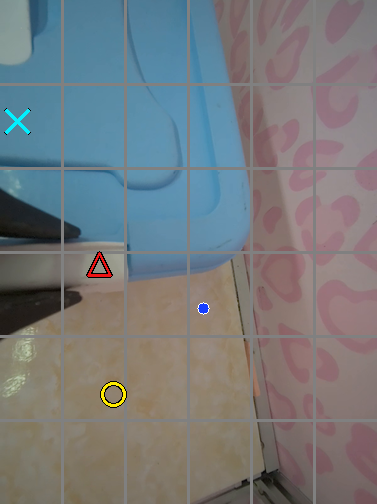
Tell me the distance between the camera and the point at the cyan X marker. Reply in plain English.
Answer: The image puts the point at the cyan X marker at a depth of 101 millimetres.
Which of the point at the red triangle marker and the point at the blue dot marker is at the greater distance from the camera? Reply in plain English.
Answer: Given the point at the red triangle marker and the point at the blue dot marker, the farther one from the lens is the point at the blue dot marker.
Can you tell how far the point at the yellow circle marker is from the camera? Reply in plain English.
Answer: The distance between the lens and the point at the yellow circle marker is 236 millimetres.
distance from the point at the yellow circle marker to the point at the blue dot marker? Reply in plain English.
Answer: The segment joining the point at the yellow circle marker and the point at the blue dot marker has a length of 143 millimetres.
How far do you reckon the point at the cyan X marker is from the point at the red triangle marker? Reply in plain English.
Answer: Measured point to point, the point at the cyan X marker and the point at the red triangle marker are 76 millimetres apart.
